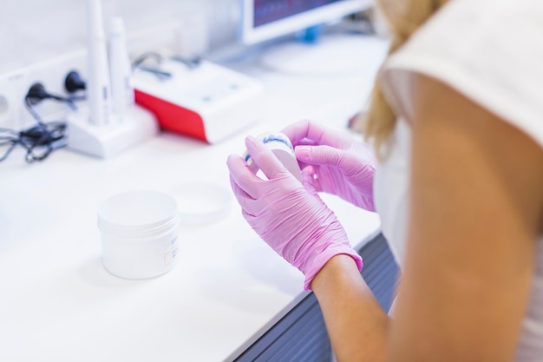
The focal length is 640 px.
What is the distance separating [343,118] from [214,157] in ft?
1.11

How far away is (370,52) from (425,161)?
139cm

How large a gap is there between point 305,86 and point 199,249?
759mm

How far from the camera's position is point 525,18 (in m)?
0.50

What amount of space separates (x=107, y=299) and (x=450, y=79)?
1.81ft

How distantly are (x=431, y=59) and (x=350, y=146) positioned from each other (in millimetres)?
573

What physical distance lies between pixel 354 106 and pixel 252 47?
458mm

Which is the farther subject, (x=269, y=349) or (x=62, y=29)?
(x=62, y=29)

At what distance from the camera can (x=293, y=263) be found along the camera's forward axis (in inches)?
34.9

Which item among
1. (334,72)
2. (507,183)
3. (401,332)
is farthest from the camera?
(334,72)

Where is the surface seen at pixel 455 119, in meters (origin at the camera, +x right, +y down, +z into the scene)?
(0.14, -0.05, 0.49)

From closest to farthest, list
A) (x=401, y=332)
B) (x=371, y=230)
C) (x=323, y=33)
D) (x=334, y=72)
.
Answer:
1. (x=401, y=332)
2. (x=371, y=230)
3. (x=334, y=72)
4. (x=323, y=33)

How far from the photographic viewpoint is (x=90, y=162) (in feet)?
3.93

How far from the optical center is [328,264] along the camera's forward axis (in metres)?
0.84

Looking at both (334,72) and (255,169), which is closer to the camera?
(255,169)

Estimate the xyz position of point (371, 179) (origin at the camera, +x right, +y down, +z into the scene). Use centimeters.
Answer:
(16, 0, 100)

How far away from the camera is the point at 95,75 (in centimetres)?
119

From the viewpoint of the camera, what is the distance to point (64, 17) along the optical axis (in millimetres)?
1300

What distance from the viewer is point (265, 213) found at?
0.88 meters

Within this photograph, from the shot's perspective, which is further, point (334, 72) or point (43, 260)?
point (334, 72)

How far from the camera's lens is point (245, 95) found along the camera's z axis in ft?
4.47

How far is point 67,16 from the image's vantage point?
1306mm

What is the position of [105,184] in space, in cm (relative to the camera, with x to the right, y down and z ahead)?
(-29, 1, 112)
